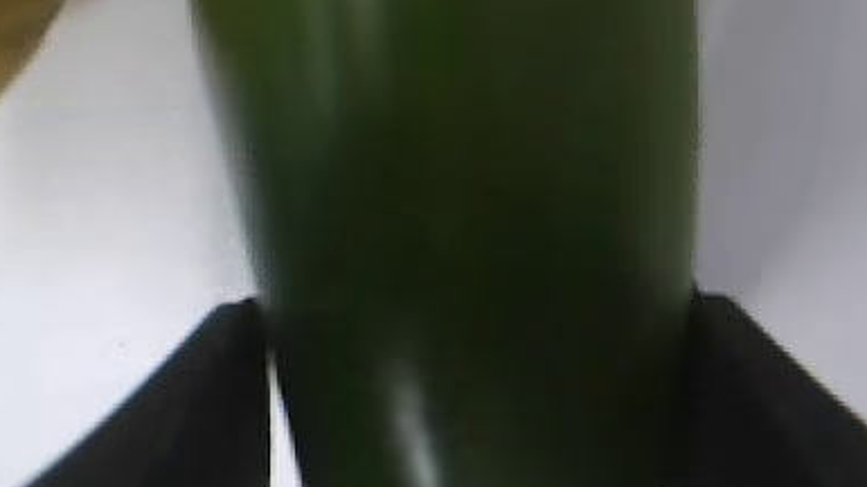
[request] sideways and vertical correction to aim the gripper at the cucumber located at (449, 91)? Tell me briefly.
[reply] It needs 0.2cm left and 4.0cm up.
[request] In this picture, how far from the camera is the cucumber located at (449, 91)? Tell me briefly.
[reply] About 8.9cm.
